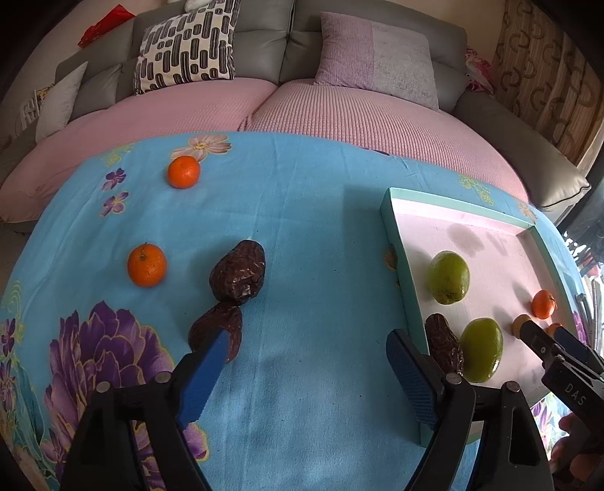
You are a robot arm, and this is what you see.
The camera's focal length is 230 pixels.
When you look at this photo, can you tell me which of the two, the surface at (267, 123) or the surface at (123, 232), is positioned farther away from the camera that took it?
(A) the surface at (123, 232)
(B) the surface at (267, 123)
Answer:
(B)
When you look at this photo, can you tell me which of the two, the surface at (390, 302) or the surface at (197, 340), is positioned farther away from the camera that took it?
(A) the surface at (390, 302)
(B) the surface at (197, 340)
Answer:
(A)
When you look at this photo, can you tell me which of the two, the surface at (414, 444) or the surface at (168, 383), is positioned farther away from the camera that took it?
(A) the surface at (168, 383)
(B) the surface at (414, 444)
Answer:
(B)
